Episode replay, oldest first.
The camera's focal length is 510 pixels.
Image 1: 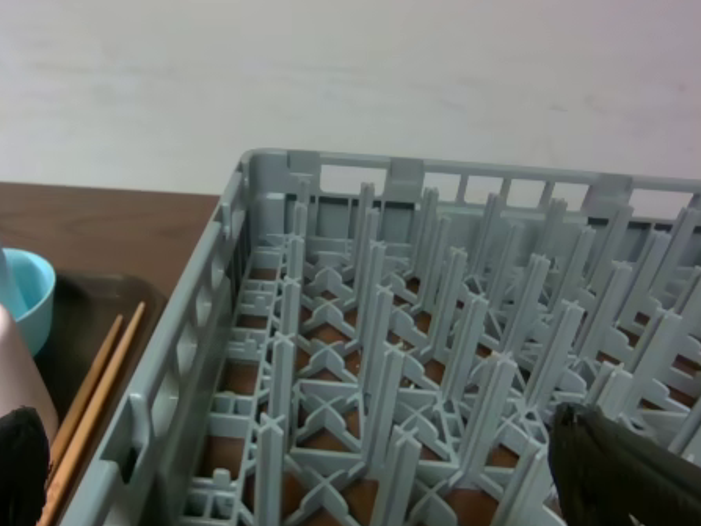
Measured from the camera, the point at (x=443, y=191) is 0.510 m away.
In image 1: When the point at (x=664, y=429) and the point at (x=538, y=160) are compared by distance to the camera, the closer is the point at (x=664, y=429).
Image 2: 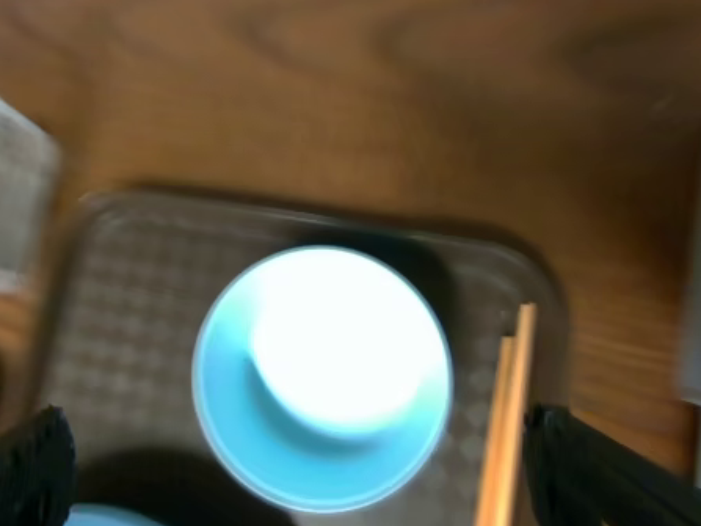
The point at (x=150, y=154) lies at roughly 0.322 m from the camera.
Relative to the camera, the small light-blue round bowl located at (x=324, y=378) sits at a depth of 0.278 m.
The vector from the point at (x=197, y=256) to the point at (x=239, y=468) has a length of 0.129 m.
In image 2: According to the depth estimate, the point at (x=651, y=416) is 0.273 m from the camera.
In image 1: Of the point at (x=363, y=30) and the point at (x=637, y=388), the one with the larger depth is the point at (x=363, y=30).
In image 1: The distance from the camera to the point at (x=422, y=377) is 0.339 m.
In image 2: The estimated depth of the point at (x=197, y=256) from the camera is 0.305 m.
